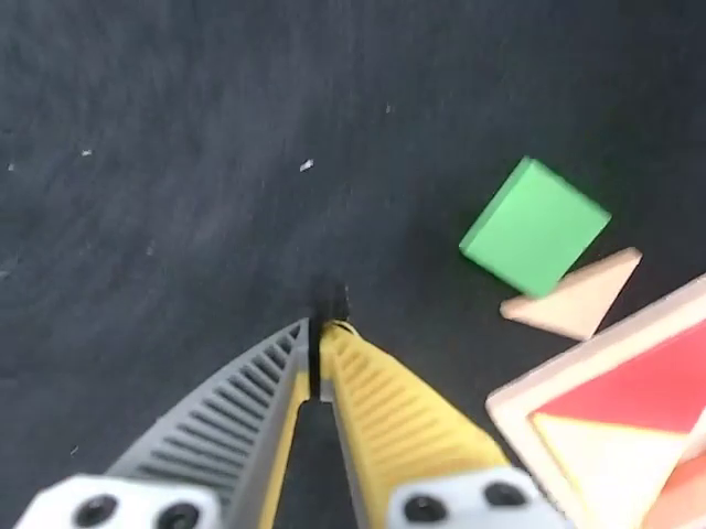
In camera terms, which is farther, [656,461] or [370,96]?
[656,461]

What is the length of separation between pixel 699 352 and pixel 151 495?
198mm

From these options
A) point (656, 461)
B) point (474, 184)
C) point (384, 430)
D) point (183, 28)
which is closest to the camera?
point (384, 430)

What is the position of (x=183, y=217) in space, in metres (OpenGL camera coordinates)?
(-0.051, 0.013, -0.163)

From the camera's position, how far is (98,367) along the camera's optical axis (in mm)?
182

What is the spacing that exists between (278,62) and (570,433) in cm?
17.5

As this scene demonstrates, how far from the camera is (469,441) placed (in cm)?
8.9

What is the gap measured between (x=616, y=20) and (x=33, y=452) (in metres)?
0.25

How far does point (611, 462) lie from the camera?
0.21 metres

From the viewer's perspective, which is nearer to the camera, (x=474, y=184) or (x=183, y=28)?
(x=183, y=28)

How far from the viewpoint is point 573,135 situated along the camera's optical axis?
158mm

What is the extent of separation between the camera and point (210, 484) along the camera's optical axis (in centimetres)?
7.8

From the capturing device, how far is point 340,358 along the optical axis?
0.400ft

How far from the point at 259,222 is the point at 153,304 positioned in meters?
0.05

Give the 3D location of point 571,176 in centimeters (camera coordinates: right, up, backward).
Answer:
(7.5, 2.6, -16.3)

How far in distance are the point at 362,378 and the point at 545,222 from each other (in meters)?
0.09

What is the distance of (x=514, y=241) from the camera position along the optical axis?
16.2 cm

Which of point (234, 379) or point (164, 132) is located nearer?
point (234, 379)

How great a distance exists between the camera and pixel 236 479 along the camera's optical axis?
0.08m

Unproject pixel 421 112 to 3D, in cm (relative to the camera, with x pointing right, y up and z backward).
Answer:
(2.5, 4.4, -15.4)

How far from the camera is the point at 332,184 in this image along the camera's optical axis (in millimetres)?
161

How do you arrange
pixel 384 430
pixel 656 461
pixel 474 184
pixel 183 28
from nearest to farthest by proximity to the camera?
pixel 384 430 → pixel 183 28 → pixel 474 184 → pixel 656 461
